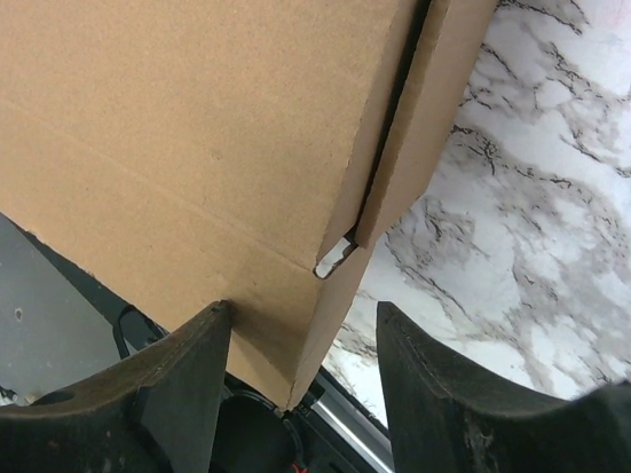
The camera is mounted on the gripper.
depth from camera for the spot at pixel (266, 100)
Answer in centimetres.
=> 11.3 centimetres.
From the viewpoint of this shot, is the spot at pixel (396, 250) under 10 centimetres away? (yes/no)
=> No.
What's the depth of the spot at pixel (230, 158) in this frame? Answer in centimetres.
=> 12.5 centimetres.
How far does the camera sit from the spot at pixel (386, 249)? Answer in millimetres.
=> 214 millimetres.
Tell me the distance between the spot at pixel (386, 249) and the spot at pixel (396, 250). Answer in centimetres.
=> 0.5 centimetres.
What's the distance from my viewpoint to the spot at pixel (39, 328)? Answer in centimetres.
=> 47.0 centimetres.
